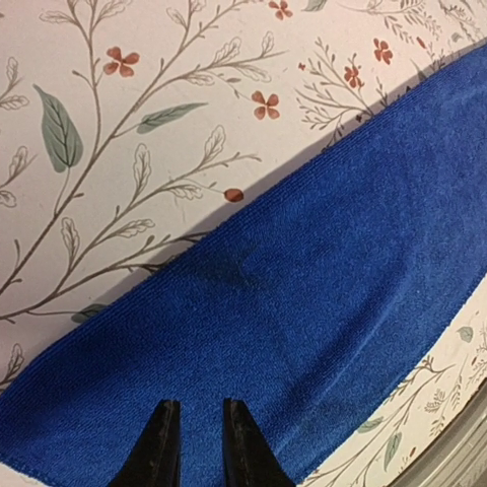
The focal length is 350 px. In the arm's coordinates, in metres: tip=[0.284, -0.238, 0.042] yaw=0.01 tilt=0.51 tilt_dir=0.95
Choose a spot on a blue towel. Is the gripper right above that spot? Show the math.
Blue towel: pixel (306, 306)
Where the gripper would land: (172, 367)
Error right in the picture ≈ 0.059 m
Error up in the picture ≈ 0.019 m
Picture right, in the arm's axes = (cos(yaw), sin(yaw)) = (cos(0.01), sin(0.01)) = (1.000, 0.010)
Picture up, in the arm's axes = (-sin(yaw), cos(yaw)) = (-0.010, 1.000)
Move = error right × picture right + error up × picture up = 0.059 × (1.000, 0.010) + 0.019 × (-0.010, 1.000) = (0.059, 0.020) m
New position = tip + move = (0.284, -0.238) + (0.059, 0.020) = (0.343, -0.218) m
Length of the move = √(0.059² + 0.020²) = 0.062 m
Lined up (within 0.02 m)? 0.062 ≥ 0.02, so no
